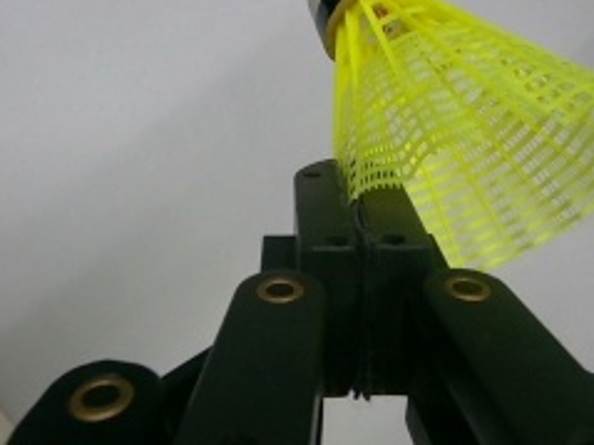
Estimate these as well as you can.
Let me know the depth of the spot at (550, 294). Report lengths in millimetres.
277
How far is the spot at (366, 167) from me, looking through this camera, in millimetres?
116
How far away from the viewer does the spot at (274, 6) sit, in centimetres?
30.6
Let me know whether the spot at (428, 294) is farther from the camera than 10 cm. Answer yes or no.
No
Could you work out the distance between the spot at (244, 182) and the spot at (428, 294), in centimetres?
20.0
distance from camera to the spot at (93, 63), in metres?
0.278
